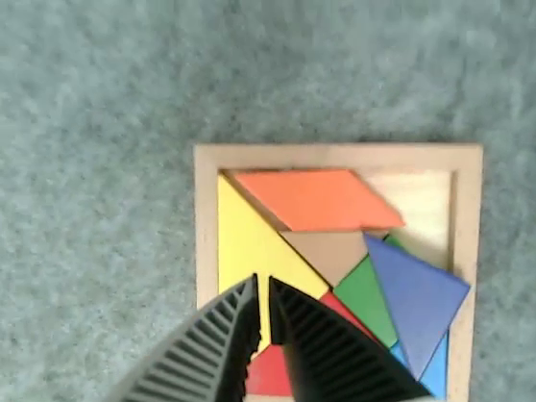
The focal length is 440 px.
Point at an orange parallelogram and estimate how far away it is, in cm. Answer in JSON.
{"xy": [312, 196], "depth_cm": 18.2}
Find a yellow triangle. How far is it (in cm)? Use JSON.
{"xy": [240, 245], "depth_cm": 18.6}
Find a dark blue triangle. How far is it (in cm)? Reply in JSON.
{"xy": [414, 293], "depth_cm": 17.8}
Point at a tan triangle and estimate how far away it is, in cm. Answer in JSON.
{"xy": [329, 255], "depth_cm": 18.4}
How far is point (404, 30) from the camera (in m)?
0.180
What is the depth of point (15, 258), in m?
0.209
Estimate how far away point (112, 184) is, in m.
0.199
